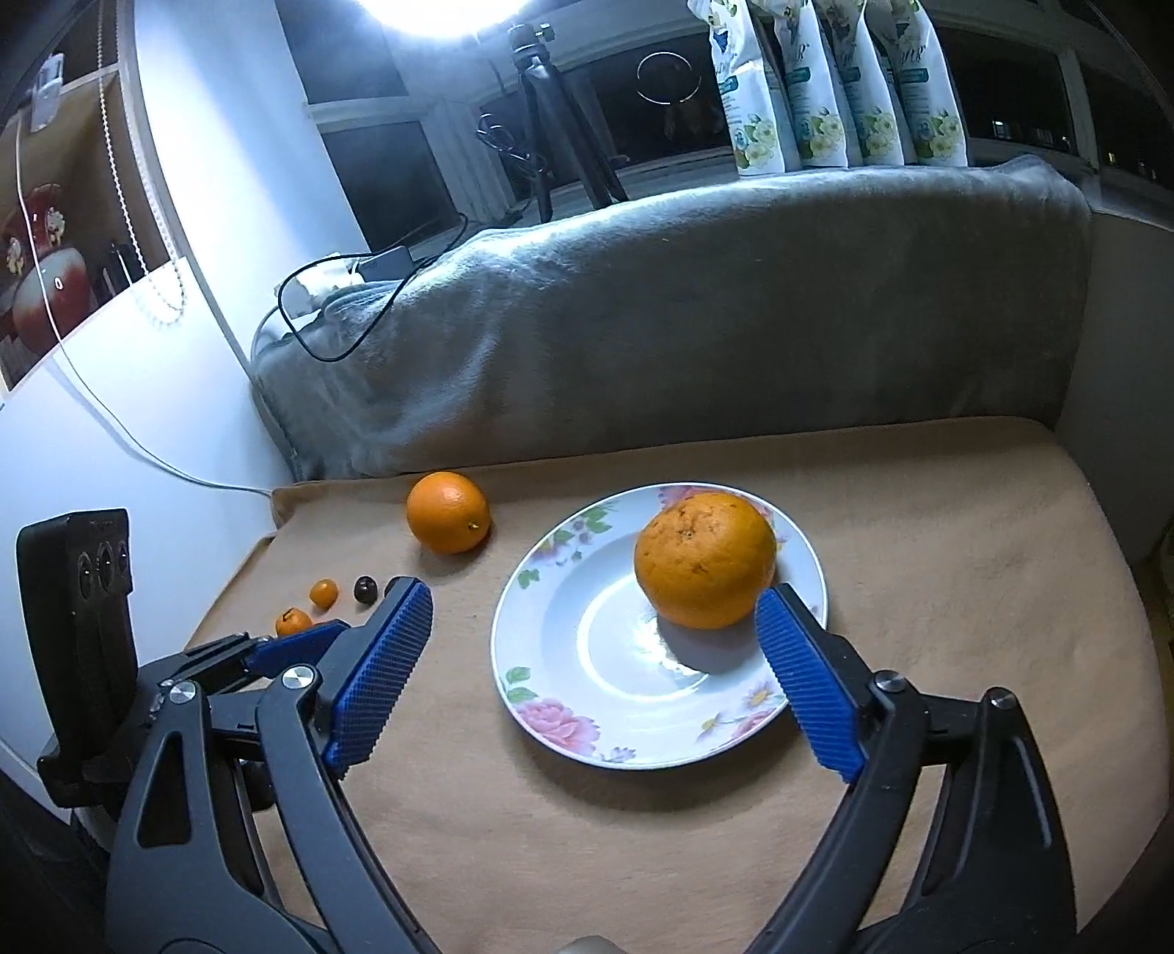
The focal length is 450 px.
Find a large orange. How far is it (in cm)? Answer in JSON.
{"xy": [706, 555], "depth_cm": 20.1}
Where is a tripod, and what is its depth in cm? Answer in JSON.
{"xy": [548, 97], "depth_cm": 29.4}
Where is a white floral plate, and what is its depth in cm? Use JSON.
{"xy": [613, 687], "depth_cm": 21.9}
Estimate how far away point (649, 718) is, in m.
0.194
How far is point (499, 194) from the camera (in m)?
0.964
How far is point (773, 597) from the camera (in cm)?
10.3
